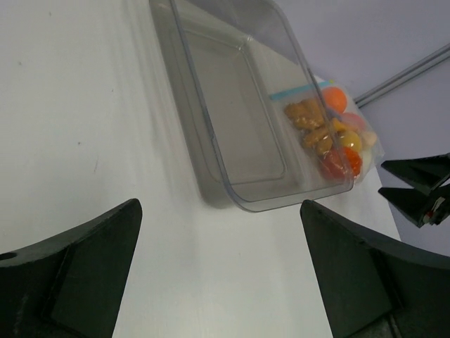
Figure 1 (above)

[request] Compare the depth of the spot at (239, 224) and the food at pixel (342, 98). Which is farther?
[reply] food at pixel (342, 98)
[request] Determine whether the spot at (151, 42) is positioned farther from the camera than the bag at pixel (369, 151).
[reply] No
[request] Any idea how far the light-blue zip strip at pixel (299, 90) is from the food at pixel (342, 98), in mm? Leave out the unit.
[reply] 107
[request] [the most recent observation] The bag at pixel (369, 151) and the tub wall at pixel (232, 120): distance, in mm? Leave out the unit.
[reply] 361
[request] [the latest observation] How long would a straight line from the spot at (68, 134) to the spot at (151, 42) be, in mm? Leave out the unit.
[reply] 218
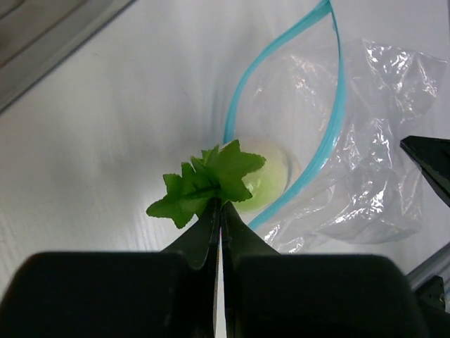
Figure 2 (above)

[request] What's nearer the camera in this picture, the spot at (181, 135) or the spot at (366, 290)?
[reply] spot at (366, 290)
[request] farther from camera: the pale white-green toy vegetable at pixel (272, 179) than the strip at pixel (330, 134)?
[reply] No
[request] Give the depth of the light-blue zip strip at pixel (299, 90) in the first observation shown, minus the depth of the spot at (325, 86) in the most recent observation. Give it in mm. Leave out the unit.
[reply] 328
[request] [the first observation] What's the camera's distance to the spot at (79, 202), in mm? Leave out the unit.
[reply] 283
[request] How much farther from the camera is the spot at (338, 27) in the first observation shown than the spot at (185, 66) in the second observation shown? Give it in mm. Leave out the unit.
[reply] 415
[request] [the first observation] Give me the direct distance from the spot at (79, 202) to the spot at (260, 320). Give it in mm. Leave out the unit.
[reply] 270
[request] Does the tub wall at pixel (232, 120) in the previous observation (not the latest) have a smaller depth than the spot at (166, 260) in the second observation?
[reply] No
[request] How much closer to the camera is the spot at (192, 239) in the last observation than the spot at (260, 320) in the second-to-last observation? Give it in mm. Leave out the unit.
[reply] 273
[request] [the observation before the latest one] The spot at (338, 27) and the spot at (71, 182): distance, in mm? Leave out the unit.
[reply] 674
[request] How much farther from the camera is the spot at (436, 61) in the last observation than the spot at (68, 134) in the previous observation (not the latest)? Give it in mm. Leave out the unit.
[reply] 162
